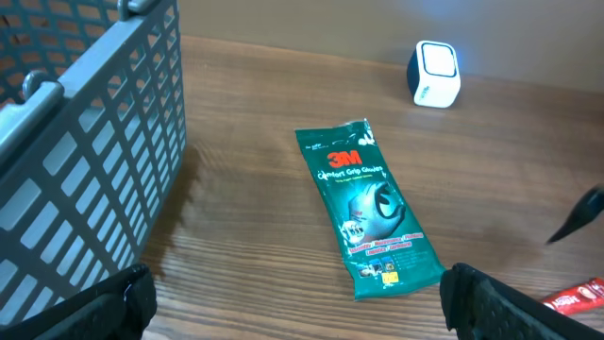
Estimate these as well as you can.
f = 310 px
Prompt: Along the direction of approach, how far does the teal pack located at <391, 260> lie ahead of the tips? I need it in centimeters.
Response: 23.2

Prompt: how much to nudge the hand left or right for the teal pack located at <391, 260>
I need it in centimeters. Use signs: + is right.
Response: +11.3

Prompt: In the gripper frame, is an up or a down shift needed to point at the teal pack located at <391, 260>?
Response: down

